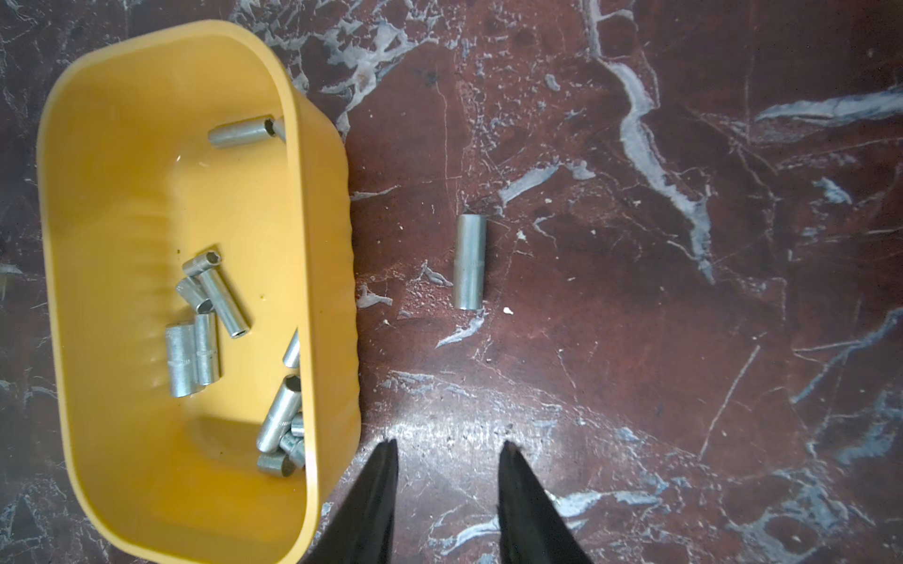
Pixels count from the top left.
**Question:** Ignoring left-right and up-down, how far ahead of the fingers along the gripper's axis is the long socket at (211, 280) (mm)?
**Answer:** That'd be 128 millimeters.

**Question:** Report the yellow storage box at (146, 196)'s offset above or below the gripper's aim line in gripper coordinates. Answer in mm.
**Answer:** Go 38 millimeters up.

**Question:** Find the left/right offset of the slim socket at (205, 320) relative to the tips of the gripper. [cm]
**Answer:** From here, 16.7 centimeters to the left.

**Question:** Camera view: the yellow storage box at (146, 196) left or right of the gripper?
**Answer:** Left, I think.

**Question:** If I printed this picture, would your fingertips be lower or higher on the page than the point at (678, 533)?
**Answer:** In the picture, the fingertips appear higher than the point at (678, 533).

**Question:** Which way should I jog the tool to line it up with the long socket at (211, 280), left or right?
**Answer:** It's left for the long socket at (211, 280).

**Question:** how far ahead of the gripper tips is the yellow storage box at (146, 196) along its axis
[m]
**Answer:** Roughly 0.149 meters ahead of the tips.

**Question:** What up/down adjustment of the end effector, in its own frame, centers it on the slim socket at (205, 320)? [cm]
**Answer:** It's 3.4 centimeters down in the gripper's frame.

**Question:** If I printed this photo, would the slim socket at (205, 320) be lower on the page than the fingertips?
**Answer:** No.

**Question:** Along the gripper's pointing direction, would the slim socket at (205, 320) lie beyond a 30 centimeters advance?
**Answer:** No.

